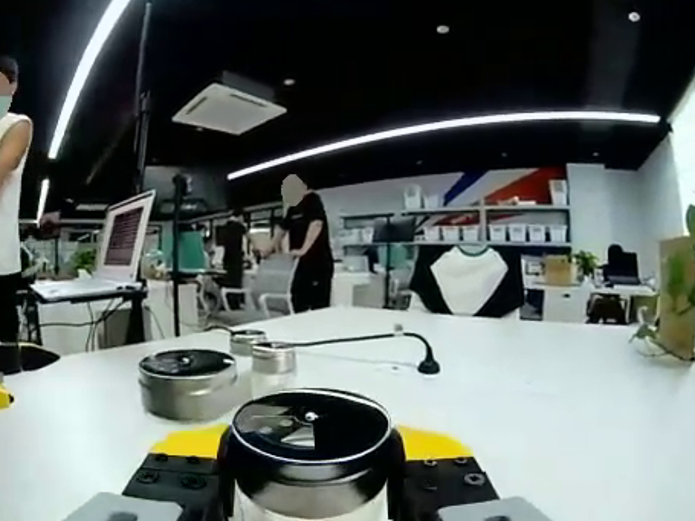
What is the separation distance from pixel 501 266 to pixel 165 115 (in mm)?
3559

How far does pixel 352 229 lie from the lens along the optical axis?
5.577 m

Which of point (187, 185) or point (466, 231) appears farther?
point (466, 231)

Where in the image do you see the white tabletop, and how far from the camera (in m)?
(559, 422), 0.279 m

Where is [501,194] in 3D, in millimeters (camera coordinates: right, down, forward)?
(2459, -1061, 4636)

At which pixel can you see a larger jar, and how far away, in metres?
(188,382), 0.128 metres

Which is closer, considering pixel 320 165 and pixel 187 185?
pixel 187 185

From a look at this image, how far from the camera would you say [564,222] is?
4.055m

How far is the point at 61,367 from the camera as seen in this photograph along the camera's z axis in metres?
0.363

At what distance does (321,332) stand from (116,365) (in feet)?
1.610

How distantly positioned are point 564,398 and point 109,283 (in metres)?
0.995

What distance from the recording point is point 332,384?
440 mm

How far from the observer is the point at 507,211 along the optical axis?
179.37 inches

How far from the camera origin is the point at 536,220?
14.094ft

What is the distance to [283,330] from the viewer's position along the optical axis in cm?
79.5

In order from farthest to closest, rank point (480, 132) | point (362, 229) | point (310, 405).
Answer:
point (362, 229) > point (480, 132) > point (310, 405)

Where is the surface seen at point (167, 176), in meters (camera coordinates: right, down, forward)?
(-1.170, -0.581, 1.844)

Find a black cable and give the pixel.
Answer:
(361,339)

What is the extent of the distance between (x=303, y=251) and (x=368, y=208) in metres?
3.181

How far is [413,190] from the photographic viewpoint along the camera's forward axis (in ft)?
17.200
